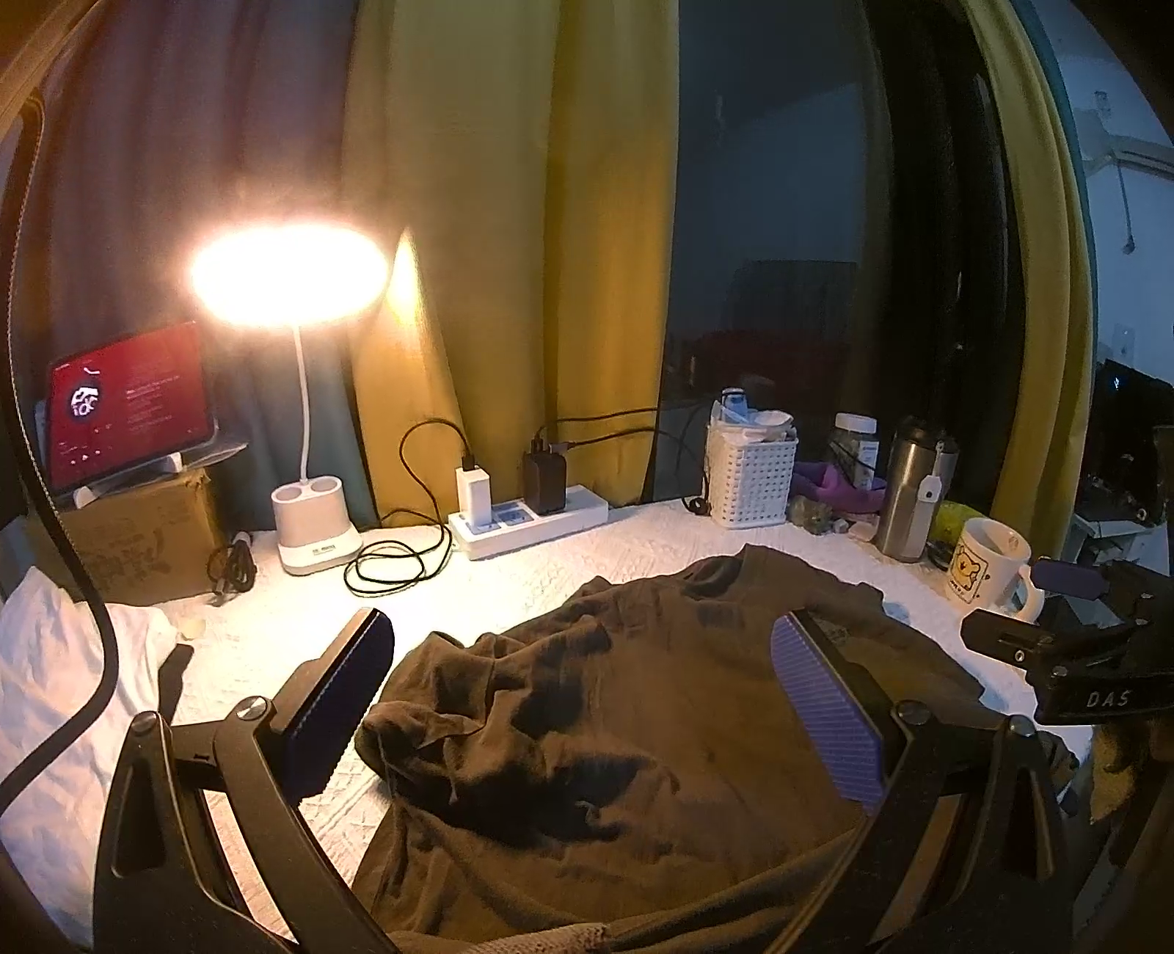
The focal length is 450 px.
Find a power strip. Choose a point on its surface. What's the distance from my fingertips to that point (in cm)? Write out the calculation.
Where the fingertips would meet: at (584, 600), depth: about 13.1 cm
Power strip: at (515, 528), depth: about 50.3 cm
Ahead = object depth - fingertip depth = 50.3 - 13.1 = 37.2 cm
Right of the fingertips: about -7.9 cm
Down from the fingertips: about 1.5 cm
Distance = sqrt(ahead^2 + right^2 + down^2) = sqrt(37.2^2 + (-7.9)^2 + 1.5^2) = 38.1 cm
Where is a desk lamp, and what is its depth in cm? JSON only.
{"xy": [287, 273], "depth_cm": 30.9}
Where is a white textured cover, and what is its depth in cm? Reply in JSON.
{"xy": [254, 641], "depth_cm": 31.3}
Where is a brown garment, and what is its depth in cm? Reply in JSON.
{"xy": [613, 759], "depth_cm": 23.6}
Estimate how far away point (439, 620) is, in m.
0.386
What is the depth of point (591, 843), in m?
0.194
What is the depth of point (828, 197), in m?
0.724
